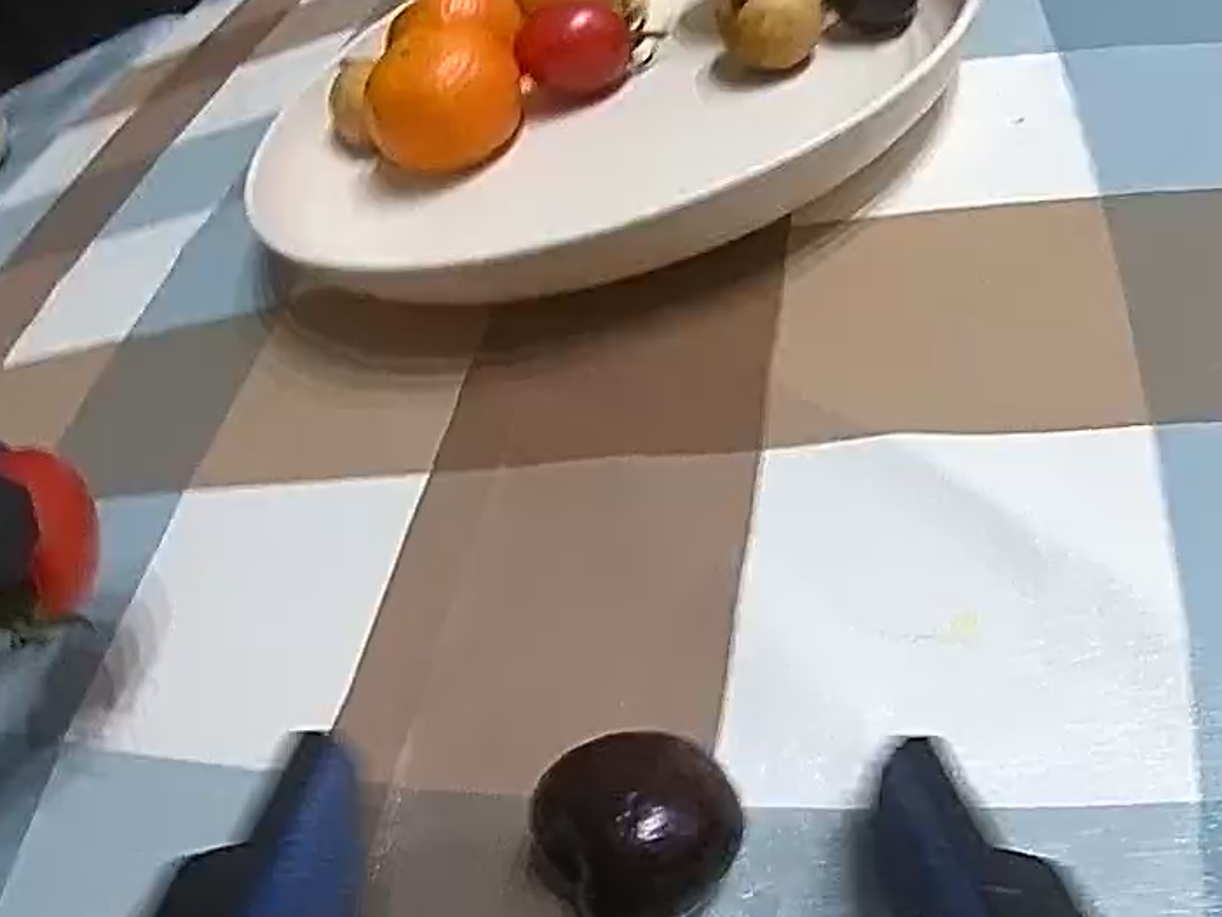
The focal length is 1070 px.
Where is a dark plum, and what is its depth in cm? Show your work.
Position in the image: (637, 834)
Opposite edges: (575, 746), (695, 914)
Size in the image = √((695 − 575)² + (914 − 746)²) = 206 px
True size ≈ 2.5 cm
Distance = focal length × true size ÷ size in the image = 1070 × 2.5 ÷ 206 = 13.0 cm
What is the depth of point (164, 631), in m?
0.201
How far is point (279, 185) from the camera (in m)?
0.270
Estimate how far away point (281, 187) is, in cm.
26.8
